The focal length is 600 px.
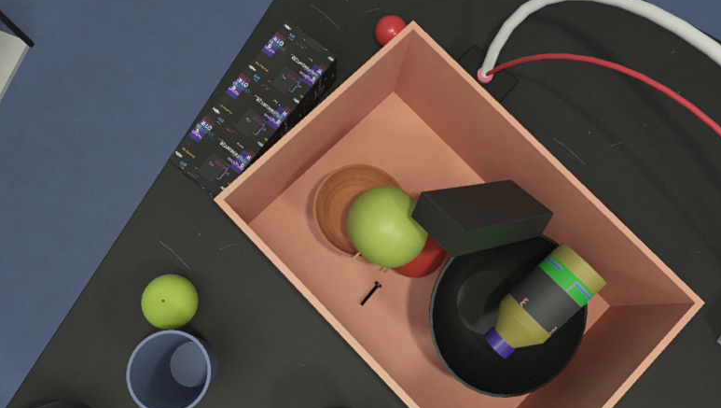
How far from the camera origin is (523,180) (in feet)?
2.138

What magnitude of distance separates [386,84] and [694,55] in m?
0.421

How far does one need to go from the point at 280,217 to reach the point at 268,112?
0.418 feet

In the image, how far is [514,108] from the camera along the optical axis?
2.507 ft

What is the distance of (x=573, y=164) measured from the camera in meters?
0.755

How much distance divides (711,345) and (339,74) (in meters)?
0.554

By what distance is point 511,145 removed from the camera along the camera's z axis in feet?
2.008

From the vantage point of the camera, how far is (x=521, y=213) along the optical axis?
1.823 ft

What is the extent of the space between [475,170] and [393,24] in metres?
0.203

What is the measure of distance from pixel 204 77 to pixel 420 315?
1.181m

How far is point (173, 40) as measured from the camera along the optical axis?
1.677 metres

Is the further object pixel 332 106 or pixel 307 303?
pixel 307 303

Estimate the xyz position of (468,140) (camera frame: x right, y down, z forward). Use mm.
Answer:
(123, -72, 686)

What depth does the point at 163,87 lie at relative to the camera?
1.650m

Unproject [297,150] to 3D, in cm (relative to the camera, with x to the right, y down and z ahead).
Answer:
(-6.5, -5.4, 61.6)

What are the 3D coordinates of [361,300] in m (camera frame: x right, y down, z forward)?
(0.001, 0.112, 0.705)

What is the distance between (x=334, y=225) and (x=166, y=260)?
0.211 metres

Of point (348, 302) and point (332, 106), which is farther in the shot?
point (348, 302)

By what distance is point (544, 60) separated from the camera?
0.779 meters

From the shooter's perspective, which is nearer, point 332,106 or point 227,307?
point 332,106

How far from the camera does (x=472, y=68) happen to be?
735mm
